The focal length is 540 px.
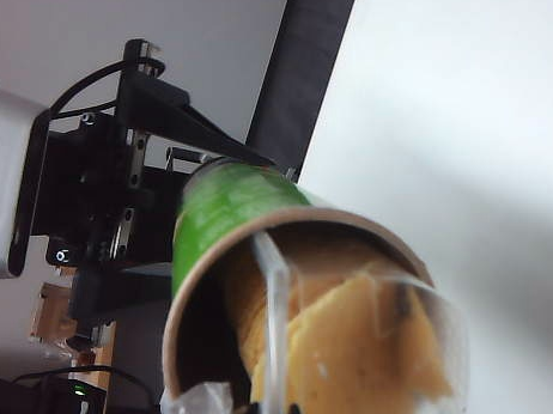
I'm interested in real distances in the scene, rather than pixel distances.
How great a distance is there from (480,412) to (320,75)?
7.615 ft

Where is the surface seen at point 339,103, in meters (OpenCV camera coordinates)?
(0.066, -0.110, 0.571)

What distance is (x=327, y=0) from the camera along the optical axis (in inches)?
103.36

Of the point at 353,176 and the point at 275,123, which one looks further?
the point at 275,123

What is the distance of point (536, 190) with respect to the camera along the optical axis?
0.274 m

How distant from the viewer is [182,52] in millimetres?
2942

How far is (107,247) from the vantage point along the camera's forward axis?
0.311m

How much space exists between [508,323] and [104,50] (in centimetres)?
282.6

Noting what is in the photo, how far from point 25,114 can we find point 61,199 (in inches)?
3.21

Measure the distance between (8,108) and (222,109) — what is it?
2956 mm

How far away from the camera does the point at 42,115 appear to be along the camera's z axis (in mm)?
237

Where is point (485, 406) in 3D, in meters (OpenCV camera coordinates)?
(0.108, 0.104, 0.277)

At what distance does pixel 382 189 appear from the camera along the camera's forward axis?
0.438 metres

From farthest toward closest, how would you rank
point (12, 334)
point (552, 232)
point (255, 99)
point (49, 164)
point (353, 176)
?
point (255, 99)
point (12, 334)
point (353, 176)
point (49, 164)
point (552, 232)

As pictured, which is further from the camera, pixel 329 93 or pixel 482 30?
pixel 329 93

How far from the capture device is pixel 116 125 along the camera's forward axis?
31.4cm

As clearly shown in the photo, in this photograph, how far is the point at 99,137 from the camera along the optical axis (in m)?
0.313

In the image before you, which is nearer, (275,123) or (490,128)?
(490,128)

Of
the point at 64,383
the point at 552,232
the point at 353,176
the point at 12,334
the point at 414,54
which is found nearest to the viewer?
the point at 552,232

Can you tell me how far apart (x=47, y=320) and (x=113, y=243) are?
6.287ft

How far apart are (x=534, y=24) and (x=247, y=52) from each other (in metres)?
2.893

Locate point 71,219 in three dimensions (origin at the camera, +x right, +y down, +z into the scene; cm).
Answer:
(-11.0, 0.7, 30.4)

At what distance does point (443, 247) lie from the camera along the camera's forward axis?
0.341m
